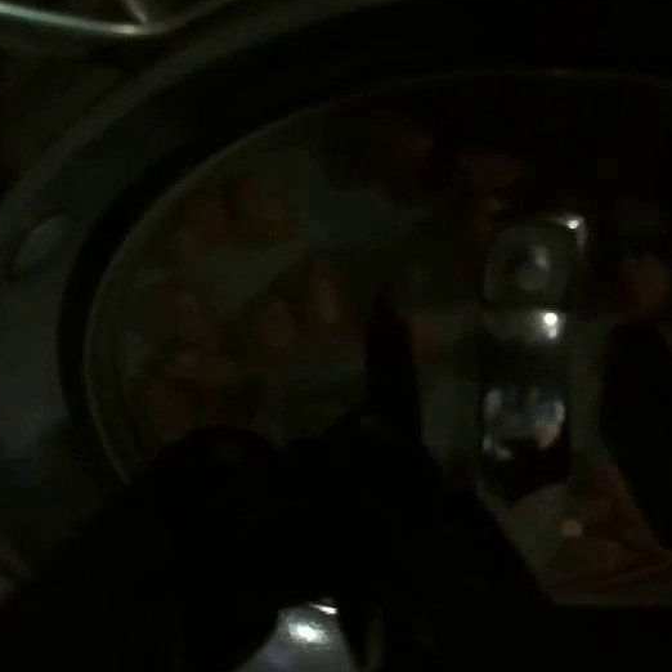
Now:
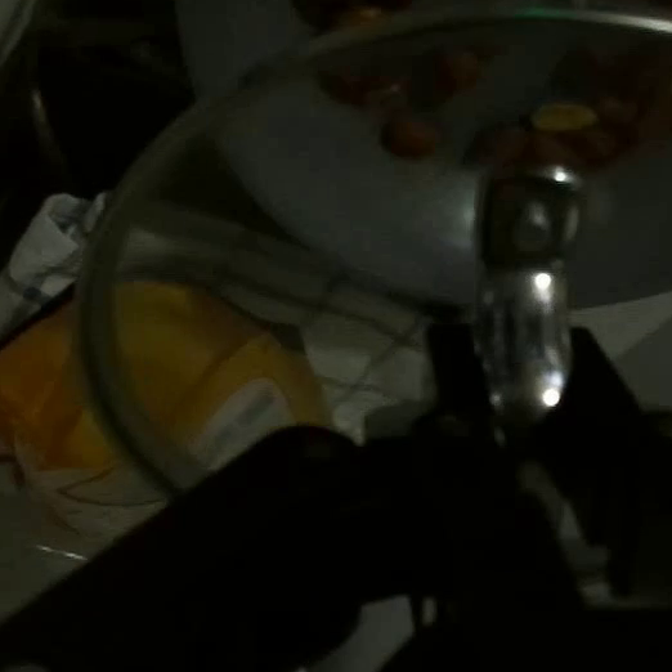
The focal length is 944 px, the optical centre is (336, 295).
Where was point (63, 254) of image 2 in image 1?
out of view
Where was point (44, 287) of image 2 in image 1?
out of view
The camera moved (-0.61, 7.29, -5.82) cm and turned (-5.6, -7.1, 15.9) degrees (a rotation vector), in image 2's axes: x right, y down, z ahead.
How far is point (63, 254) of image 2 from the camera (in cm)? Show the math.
In image 1: out of view, so can't triangulate
Depth by eye ≈ 30.8 cm
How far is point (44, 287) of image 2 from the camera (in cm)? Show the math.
In image 1: out of view, so can't triangulate
Depth by eye ≈ 31.4 cm
